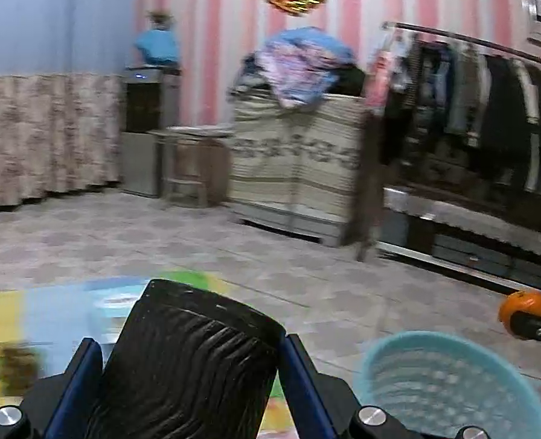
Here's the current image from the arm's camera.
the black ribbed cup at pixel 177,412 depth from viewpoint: 9cm
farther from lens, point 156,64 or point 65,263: Point 156,64
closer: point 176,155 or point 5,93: Point 5,93
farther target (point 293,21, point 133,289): Point 293,21
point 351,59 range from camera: 216cm
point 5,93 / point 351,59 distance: 225cm
